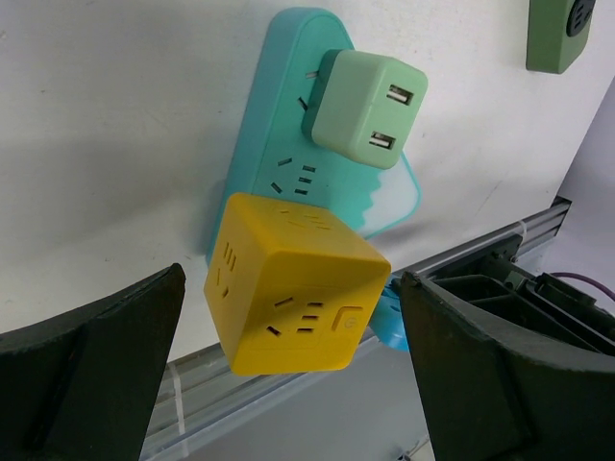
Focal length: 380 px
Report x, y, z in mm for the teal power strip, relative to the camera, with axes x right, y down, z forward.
-14, -33, 181
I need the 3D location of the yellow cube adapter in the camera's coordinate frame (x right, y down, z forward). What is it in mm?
-4, 19, 144
